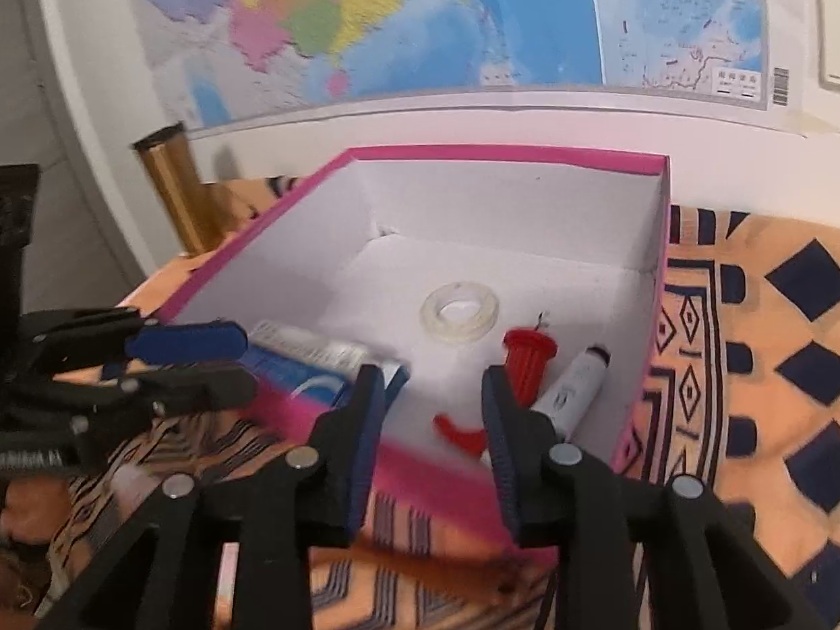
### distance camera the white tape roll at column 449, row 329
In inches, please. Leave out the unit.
12.2

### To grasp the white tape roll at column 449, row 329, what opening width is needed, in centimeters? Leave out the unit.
6.1

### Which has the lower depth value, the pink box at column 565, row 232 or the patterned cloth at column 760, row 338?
patterned cloth

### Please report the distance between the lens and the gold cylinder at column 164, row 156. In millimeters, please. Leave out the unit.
456

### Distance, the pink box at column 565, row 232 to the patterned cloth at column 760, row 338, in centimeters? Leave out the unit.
18.1

